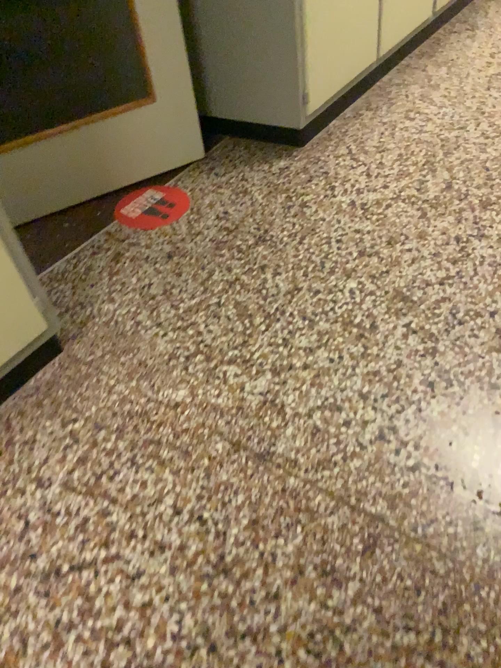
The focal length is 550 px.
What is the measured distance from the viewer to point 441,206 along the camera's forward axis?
6.49 ft

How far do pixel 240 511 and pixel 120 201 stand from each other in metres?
1.43

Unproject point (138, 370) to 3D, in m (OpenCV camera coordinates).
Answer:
(-0.32, 0.12, 1.57)

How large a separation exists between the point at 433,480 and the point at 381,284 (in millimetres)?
675

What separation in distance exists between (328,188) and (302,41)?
21.2 inches

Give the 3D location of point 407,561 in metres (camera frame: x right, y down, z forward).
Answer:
(0.32, 0.48, 1.12)

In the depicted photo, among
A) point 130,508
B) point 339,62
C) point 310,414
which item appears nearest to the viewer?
point 130,508

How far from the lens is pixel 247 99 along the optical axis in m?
2.27

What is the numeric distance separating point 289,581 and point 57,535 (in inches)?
20.9

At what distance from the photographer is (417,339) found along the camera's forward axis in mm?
1547

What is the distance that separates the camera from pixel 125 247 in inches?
78.6

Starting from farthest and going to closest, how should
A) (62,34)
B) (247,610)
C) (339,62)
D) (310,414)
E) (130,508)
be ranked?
(62,34)
(339,62)
(310,414)
(130,508)
(247,610)

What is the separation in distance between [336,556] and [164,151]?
170 cm

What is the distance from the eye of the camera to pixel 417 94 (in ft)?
8.61

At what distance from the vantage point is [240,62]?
2.18 m

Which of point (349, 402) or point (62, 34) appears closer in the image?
point (349, 402)

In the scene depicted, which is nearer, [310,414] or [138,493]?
[138,493]

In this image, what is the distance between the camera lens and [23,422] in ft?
4.84

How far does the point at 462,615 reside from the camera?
3.44 ft

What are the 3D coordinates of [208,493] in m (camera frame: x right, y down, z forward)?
(-0.09, 0.38, 1.28)

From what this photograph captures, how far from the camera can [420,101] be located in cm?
256

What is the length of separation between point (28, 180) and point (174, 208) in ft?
1.79
